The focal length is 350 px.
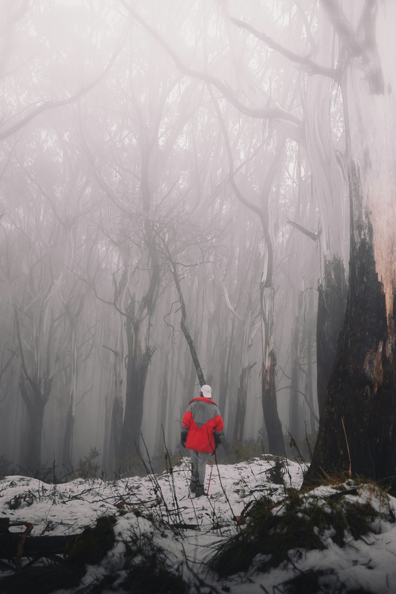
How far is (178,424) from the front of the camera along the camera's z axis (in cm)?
3005

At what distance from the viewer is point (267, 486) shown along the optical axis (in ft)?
14.1

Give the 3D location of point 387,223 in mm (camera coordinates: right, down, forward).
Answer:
(1986, -764, 3625)

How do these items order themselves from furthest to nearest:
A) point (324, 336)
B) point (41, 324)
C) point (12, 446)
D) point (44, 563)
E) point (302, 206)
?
point (12, 446), point (302, 206), point (41, 324), point (324, 336), point (44, 563)

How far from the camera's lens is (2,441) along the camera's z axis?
892 inches

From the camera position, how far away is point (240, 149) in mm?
15797

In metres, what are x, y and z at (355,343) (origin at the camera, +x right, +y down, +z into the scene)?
(1.53, 0.45, 3.36)

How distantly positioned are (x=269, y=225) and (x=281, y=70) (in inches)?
238

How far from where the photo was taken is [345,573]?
61.2 inches

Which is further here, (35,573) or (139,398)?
(139,398)

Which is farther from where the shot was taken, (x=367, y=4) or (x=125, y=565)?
(x=367, y=4)

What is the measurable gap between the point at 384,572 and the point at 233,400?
807 inches

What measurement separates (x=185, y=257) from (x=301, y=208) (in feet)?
19.5

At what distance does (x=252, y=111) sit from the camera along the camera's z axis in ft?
19.5

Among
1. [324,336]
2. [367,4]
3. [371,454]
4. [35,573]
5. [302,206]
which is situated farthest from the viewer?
[302,206]

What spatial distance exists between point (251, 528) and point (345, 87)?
4738 mm

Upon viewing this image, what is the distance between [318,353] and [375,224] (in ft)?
8.28

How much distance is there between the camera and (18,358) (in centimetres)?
2130

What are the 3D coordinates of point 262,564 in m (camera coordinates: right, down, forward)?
(0.32, 1.33, 1.72)

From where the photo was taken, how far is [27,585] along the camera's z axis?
1623 millimetres

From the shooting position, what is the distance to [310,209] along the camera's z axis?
13.3m

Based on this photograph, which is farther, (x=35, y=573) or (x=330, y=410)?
(x=330, y=410)

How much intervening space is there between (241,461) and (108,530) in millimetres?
6878
